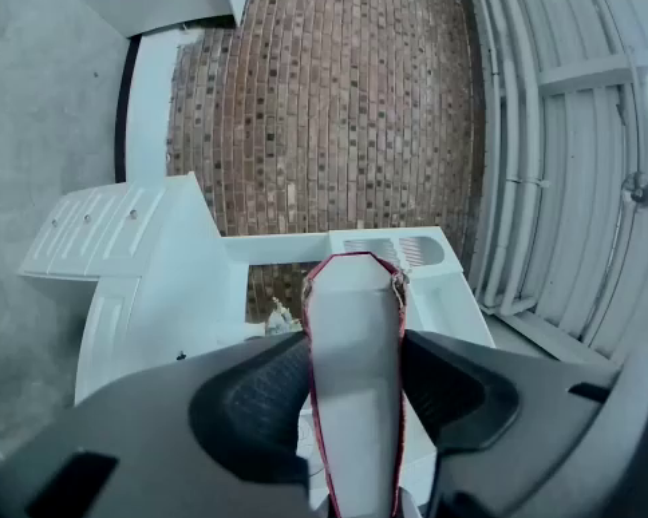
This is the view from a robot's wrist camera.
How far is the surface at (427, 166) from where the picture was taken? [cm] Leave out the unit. 120.3
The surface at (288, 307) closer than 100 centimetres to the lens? No.
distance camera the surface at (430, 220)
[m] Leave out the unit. 1.344
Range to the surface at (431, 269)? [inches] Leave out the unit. 35.9
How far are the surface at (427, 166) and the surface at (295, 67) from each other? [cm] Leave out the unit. 108.6
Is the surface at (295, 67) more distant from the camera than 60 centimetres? Yes.
